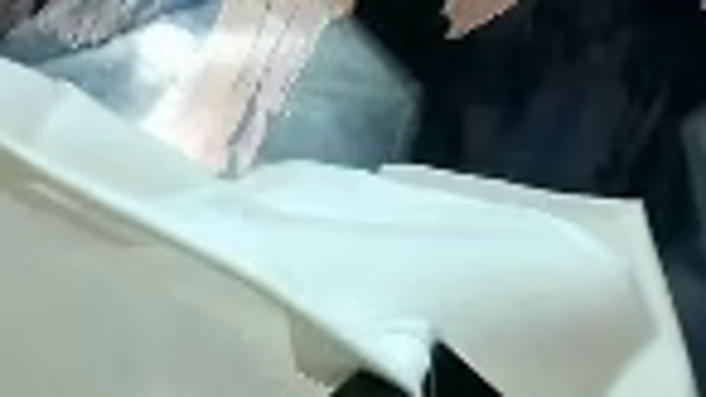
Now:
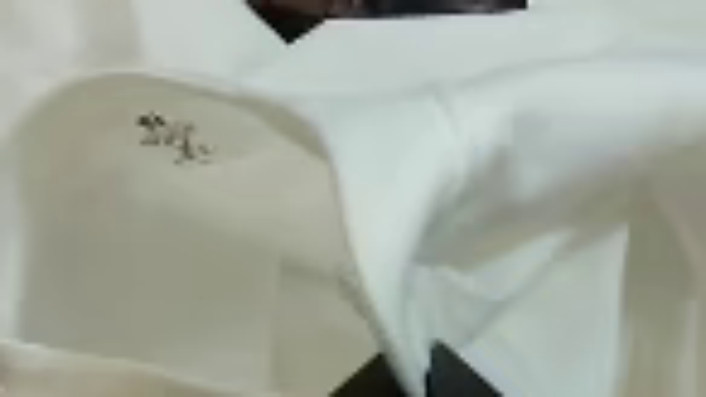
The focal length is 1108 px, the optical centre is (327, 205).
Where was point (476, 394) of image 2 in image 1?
on the gripper
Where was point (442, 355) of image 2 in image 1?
on the gripper
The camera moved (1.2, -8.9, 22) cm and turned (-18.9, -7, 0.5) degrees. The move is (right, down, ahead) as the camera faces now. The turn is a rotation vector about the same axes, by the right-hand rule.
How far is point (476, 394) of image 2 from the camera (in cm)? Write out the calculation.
In image 1: it moves with the camera, so can't triangulate
Depth by eye ≈ 14.4 cm
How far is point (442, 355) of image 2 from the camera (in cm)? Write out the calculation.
In image 1: it moves with the camera, so can't triangulate
Depth by eye ≈ 15.8 cm
